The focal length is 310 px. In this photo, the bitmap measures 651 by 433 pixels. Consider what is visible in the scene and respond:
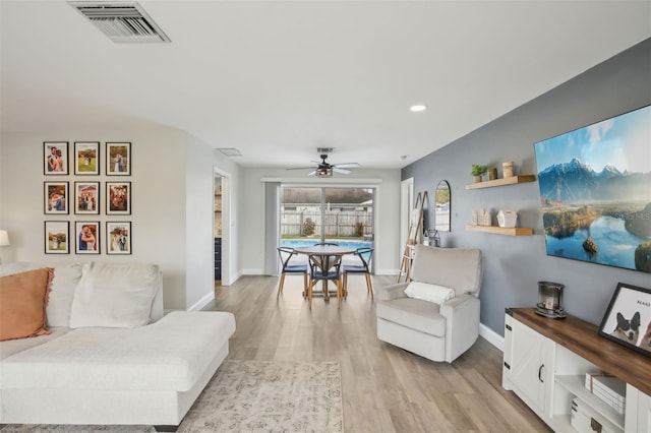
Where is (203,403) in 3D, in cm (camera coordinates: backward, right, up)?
(-224, -88, -135)

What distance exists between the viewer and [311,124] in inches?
136

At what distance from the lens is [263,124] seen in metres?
3.50

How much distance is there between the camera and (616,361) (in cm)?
159

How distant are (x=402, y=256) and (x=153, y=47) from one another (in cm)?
595

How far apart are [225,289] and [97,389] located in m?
3.74

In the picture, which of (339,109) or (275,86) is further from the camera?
(339,109)

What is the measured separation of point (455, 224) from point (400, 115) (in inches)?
77.3

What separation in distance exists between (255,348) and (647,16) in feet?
12.1

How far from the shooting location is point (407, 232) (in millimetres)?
6605

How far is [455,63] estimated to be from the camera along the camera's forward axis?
81.4 inches

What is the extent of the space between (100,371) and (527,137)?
3728 mm

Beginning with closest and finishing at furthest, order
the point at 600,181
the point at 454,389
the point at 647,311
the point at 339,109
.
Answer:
the point at 647,311, the point at 600,181, the point at 454,389, the point at 339,109

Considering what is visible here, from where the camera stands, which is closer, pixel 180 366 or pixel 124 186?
pixel 180 366

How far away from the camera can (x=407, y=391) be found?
95.0 inches

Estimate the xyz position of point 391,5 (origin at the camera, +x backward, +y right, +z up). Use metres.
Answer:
(-1.50, 0.32, 1.02)

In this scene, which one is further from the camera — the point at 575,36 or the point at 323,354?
the point at 323,354

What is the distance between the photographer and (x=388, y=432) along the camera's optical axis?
1962mm

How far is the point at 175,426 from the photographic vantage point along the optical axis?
1932 mm

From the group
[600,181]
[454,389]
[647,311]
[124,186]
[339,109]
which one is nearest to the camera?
[647,311]

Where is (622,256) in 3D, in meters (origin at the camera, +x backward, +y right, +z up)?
(-1.85, 1.77, -0.24)

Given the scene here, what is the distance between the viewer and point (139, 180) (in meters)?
3.86

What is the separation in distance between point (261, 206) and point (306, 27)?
5.33 m
